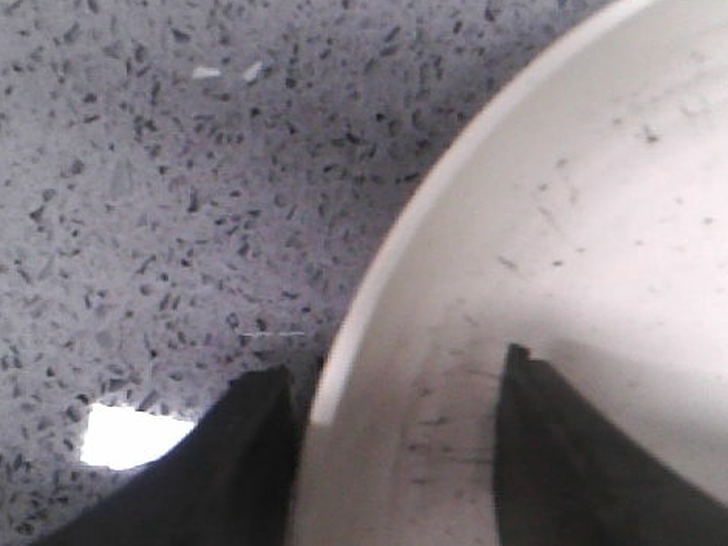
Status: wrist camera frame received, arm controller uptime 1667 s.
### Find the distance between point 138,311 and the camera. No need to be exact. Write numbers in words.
One hundred thirty millimetres.

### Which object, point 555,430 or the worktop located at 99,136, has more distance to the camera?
The worktop located at 99,136.

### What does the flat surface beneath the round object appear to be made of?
Polished speckled stone or terrazzo

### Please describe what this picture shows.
The picture shows a close view of part of a pale, round, speckled dish on a grey speckled surface, with the dark, blurred fingers of a gripper at the lower edge.

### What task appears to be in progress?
The gripper appears to be grasping, or about to grasp, the rim of a plate.

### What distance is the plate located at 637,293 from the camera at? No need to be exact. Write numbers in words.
One hundred twenty-seven millimetres.

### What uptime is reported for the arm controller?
The reported arm controller uptime is 1667 s.

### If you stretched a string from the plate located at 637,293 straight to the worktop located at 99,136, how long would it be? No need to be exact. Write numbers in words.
Ninety-five millimetres.

